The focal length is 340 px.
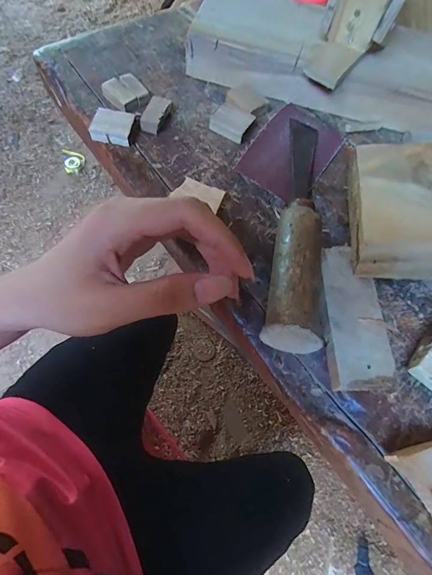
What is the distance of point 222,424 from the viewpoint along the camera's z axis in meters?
1.043

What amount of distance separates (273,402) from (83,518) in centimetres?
80.6

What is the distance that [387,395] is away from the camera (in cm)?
22.2

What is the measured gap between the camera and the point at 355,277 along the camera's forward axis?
24.1cm

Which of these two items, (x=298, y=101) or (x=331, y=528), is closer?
(x=298, y=101)

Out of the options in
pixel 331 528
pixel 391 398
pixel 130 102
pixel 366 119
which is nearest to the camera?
pixel 391 398

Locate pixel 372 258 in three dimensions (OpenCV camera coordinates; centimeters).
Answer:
(10.2, -1.9, 22.3)

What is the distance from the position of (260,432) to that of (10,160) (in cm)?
144.3

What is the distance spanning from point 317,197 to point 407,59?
17.7cm

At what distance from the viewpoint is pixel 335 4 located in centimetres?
29.3

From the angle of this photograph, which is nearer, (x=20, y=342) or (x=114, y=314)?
(x=114, y=314)

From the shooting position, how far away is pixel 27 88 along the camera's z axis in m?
1.634

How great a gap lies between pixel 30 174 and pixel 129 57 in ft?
4.162

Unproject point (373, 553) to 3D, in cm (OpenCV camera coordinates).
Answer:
(43.2, 72.8, 91.0)

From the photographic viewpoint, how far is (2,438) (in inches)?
15.48

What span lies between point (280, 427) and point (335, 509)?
0.261 m

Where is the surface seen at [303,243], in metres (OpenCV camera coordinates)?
(0.059, -0.029, 0.228)

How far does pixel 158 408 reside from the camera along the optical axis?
1043 millimetres

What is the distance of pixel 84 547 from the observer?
34.0cm

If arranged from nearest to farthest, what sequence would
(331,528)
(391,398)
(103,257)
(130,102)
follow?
(103,257)
(391,398)
(130,102)
(331,528)

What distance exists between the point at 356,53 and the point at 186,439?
0.991 metres

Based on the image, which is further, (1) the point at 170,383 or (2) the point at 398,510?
(1) the point at 170,383

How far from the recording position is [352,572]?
0.883 metres
